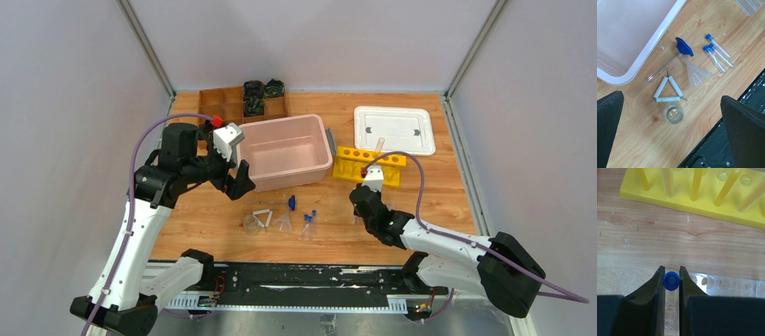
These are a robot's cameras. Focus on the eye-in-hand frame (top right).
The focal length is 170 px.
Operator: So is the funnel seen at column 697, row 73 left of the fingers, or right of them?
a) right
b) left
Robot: a
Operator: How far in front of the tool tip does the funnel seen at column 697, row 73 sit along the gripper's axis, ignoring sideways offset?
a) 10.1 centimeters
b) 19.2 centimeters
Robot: b
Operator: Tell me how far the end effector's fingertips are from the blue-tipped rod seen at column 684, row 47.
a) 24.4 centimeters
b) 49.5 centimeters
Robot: a
